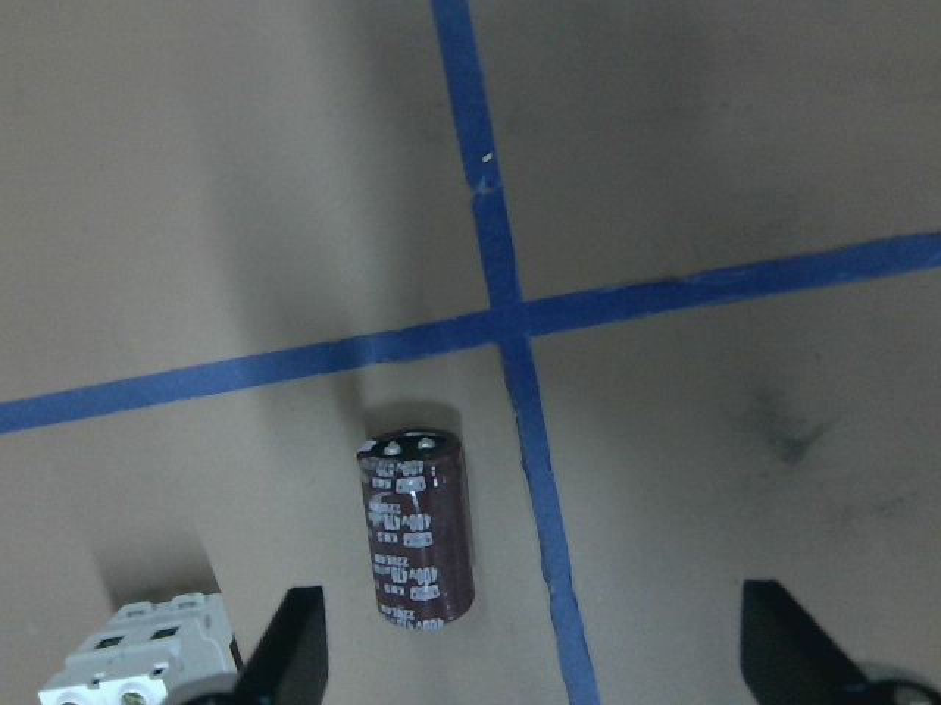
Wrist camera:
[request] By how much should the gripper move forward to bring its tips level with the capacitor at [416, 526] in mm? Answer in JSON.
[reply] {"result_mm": 28}
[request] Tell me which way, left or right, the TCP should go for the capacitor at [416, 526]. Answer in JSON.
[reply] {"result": "left"}
